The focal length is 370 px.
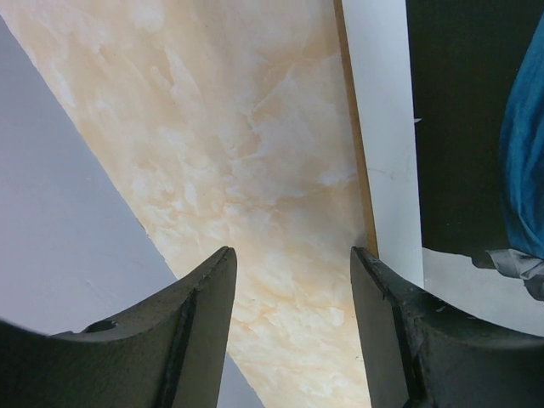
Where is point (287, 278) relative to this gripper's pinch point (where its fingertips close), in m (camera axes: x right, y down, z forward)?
(-0.001, 0.017, 0.030)

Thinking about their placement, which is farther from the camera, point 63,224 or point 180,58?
point 63,224

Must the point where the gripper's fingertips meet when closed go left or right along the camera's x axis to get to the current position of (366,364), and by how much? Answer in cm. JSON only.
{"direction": "right", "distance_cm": 2.2}

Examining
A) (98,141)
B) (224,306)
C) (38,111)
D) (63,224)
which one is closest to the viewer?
(224,306)

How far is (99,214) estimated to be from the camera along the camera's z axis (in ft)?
0.834

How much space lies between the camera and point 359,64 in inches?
4.26

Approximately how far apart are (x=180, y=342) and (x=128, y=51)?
125 millimetres

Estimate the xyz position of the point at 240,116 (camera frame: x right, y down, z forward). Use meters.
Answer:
(-0.012, -0.034, 0.142)

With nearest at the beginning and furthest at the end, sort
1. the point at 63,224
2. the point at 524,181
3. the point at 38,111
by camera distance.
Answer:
the point at 524,181
the point at 38,111
the point at 63,224

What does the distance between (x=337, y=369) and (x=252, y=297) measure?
0.060 meters

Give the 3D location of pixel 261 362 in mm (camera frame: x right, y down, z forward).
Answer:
(-6, 101, 234)

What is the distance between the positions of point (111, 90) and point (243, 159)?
2.86 inches

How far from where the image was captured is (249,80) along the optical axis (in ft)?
0.432

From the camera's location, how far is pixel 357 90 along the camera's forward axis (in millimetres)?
113

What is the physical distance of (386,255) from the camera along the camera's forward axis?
0.141m

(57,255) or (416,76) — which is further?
(57,255)

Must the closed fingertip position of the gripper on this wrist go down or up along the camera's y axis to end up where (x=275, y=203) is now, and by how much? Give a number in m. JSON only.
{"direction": "up", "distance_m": 0.020}

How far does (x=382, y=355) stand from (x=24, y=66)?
22.5 centimetres

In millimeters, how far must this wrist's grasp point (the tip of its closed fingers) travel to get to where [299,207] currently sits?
18

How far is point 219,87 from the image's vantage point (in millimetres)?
140

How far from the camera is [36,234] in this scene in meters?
0.232

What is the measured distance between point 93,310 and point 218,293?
176 mm

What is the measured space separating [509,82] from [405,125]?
0.029 m

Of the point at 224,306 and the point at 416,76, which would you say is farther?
the point at 224,306

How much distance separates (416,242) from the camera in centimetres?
13.0

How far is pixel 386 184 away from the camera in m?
0.124

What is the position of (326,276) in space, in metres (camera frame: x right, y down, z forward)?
(0.025, 0.033, 0.164)
